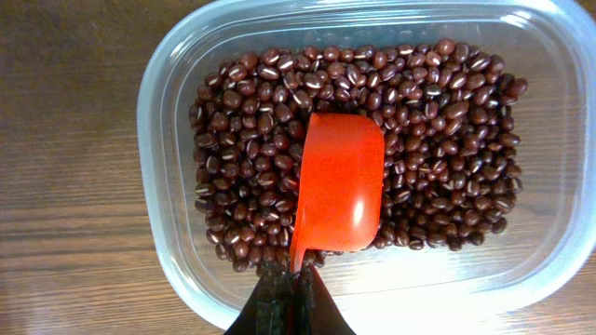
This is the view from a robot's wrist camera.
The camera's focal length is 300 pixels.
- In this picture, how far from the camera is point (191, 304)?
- 10.2 cm
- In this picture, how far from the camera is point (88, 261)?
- 17.2 cm
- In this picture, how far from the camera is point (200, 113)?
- 11.5 cm
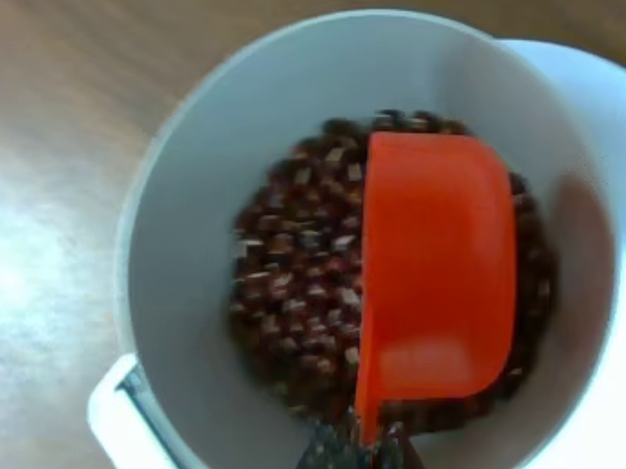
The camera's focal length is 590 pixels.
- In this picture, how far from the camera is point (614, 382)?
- 15.2 cm
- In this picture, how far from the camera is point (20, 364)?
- 27.8 cm
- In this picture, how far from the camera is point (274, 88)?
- 16.3 cm
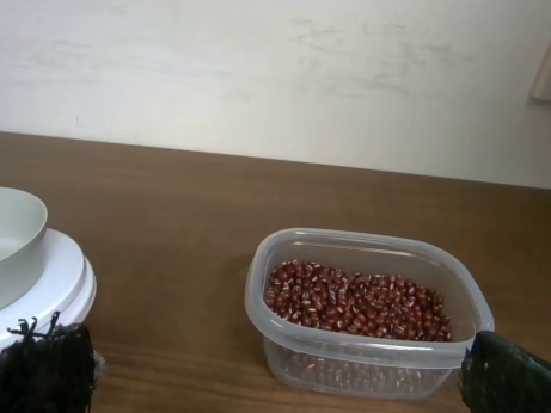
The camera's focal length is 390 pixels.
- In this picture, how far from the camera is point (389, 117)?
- 58.3 cm
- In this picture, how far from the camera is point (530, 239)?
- 47.7 cm
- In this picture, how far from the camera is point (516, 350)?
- 7.8 cm
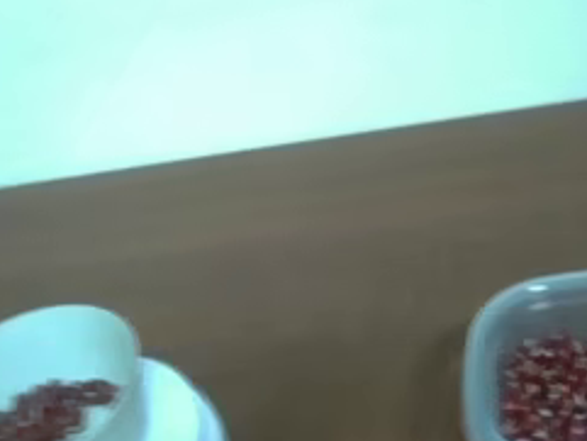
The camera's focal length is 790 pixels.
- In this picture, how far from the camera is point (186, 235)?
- 60.8 cm
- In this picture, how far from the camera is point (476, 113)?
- 65.2 cm
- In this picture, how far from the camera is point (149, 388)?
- 40.3 cm
